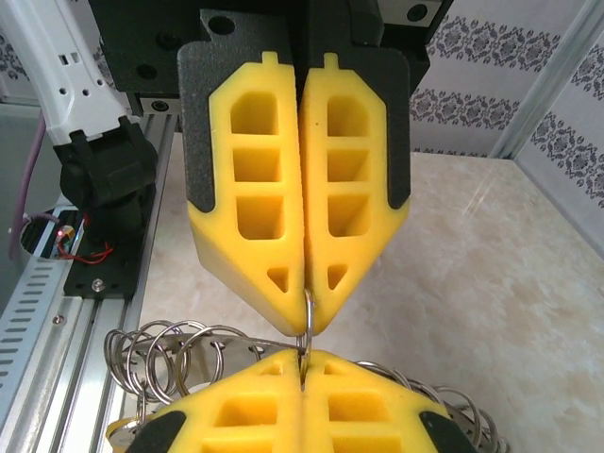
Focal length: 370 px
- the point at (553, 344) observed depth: 46.5 centimetres
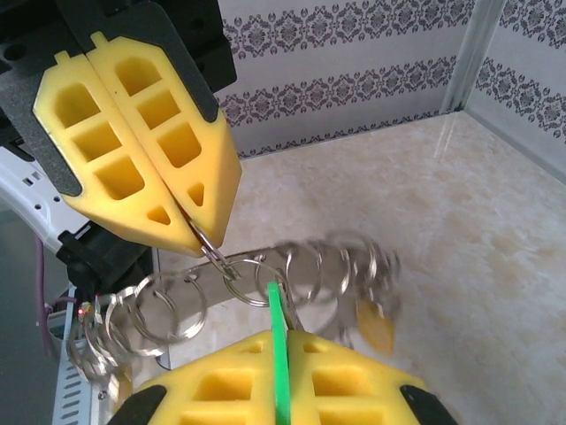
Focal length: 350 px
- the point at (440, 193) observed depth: 61.0 centimetres
